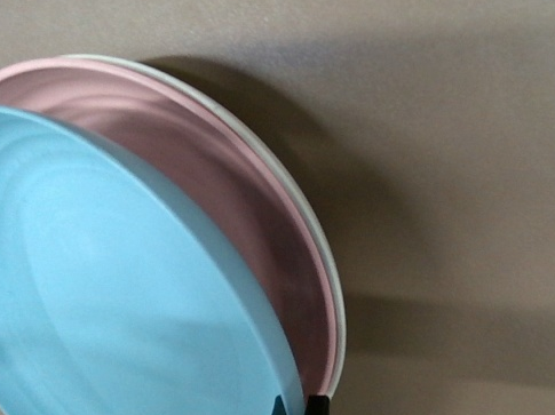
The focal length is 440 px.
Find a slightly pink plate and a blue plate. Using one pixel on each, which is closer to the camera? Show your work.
Slightly pink plate: pixel (127, 101), depth ≈ 16.4 cm
Blue plate: pixel (125, 337), depth ≈ 19.5 cm
Compare the depths: 16.4 < 19.5
Closer to the camera: slightly pink plate
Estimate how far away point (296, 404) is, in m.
0.138
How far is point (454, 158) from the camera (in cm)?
15.5
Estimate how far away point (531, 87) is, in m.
0.139
